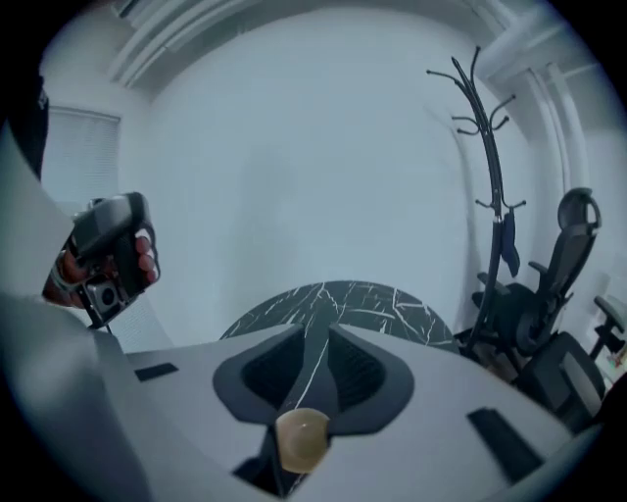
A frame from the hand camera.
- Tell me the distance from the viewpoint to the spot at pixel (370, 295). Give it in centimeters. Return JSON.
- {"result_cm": 60.8}
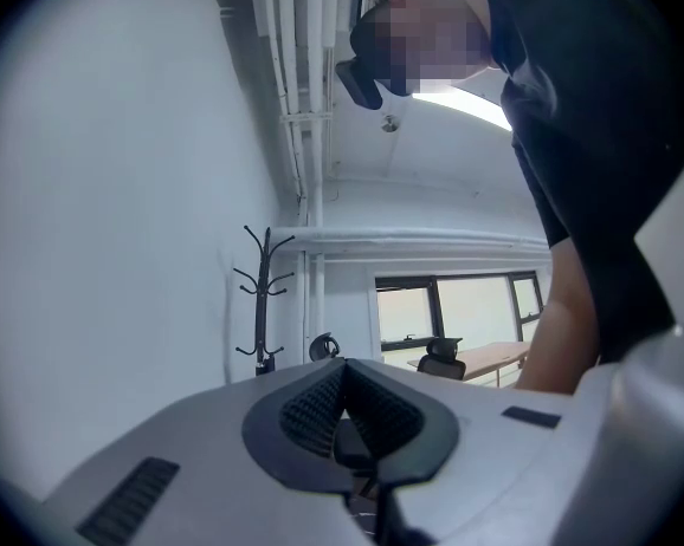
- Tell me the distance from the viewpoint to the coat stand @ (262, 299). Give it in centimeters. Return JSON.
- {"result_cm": 93.4}
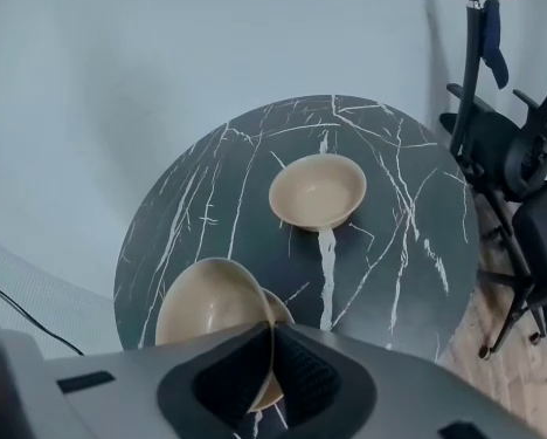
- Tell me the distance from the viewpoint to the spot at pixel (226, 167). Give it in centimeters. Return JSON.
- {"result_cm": 41.3}
